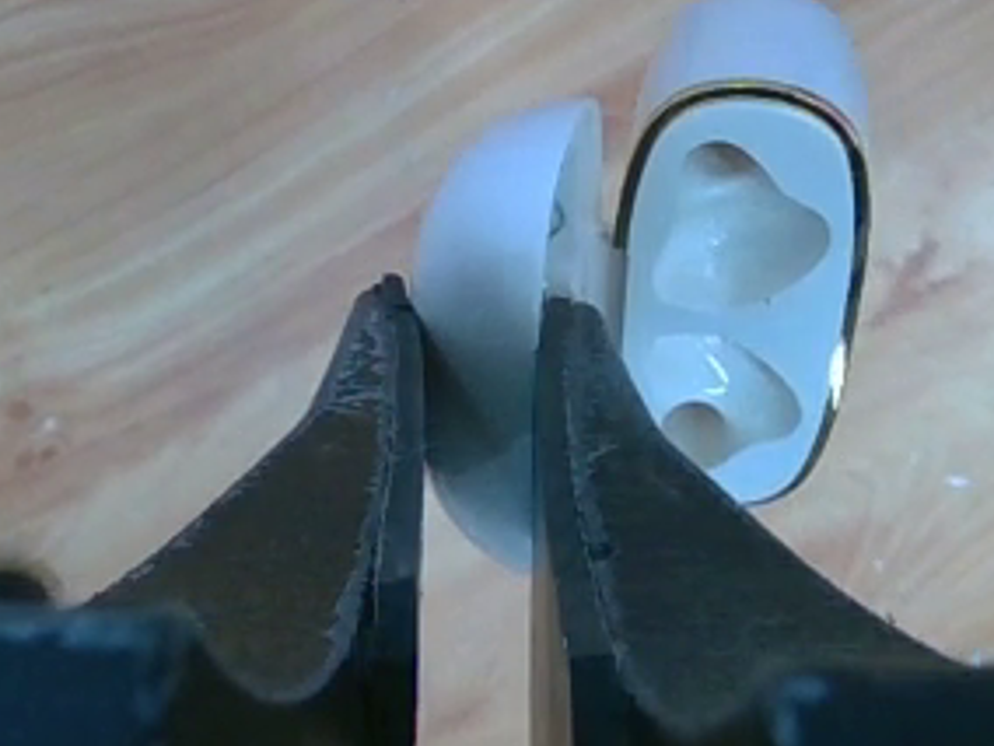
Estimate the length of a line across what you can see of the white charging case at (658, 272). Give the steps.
Actual size: about 4.2 cm
Opposite edges: (414, 294), (867, 254)
Apparent size = sqrt((867 - 414)^2 + (294 - 254)^2) = 455 px
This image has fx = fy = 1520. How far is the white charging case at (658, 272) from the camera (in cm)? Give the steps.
Distance from the camera = focal length * actual size / apparent size = 1520 * 4.2 / 455 = 14.0 cm
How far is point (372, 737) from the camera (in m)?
0.073
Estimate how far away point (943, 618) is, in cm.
32.7
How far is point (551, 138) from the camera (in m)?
0.131
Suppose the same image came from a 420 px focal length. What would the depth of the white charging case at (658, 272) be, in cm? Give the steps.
Distance from the camera = focal length * actual size / apparent size = 420 * 4.2 / 455 = 3.9 cm
